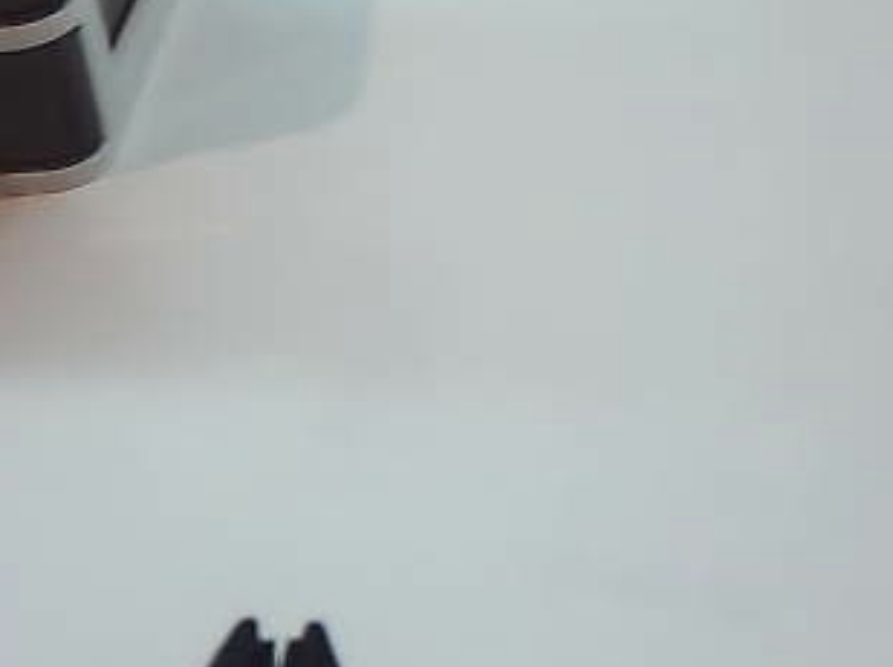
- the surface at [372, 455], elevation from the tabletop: 0.0 inches
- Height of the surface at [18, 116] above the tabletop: 1.0 inches
